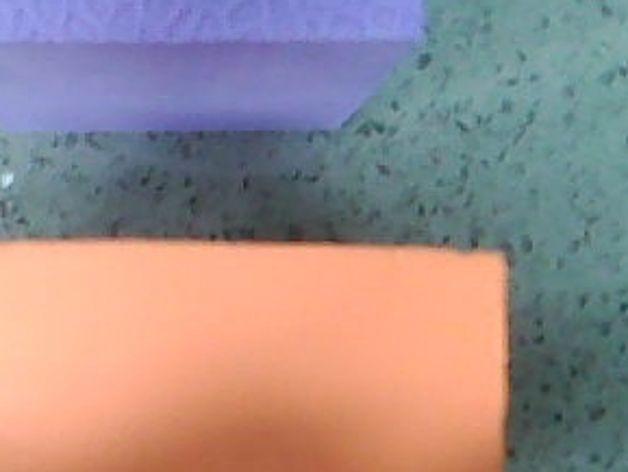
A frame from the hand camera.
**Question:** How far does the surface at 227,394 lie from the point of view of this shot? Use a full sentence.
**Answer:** As far as I can tell, the surface at 227,394 is 9.8 cm from the camera.

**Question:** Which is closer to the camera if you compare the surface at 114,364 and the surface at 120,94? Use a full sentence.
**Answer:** In the depth comparison of the surface at 114,364 and the surface at 120,94, the closer one is the surface at 114,364.

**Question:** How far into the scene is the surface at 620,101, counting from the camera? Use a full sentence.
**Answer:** The surface at 620,101 lies at roughly 20.3 cm from the camera.

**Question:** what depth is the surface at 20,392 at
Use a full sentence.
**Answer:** The distance from the camera to the surface at 20,392 is 9.5 cm.

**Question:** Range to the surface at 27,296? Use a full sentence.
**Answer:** The camera is separated from the surface at 27,296 by 9.6 cm.

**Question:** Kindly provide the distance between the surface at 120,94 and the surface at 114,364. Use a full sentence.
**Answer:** Between the surface at 120,94 and the surface at 114,364, the distance is 7.3 cm.

